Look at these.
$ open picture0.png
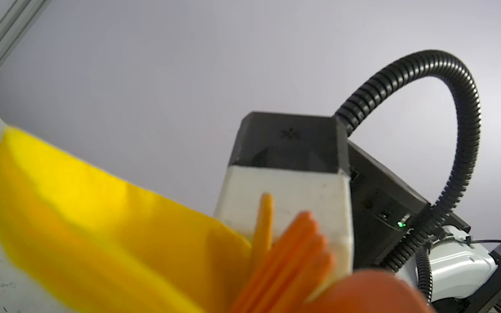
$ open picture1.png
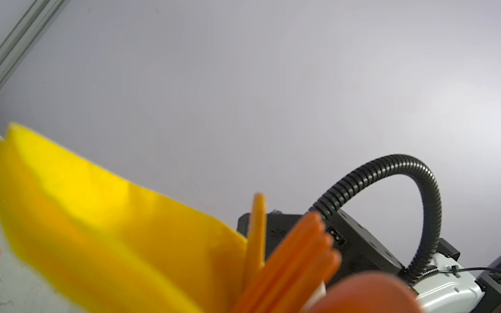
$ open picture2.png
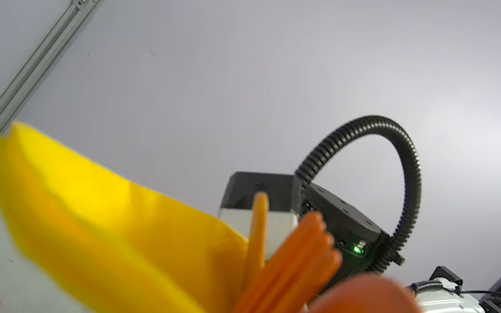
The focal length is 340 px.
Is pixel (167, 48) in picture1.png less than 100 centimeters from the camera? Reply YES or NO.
YES
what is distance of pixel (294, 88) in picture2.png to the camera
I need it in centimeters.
73
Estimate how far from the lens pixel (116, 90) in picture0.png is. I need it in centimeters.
73
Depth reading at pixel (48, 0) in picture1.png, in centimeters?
72
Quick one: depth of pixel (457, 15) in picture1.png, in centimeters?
70
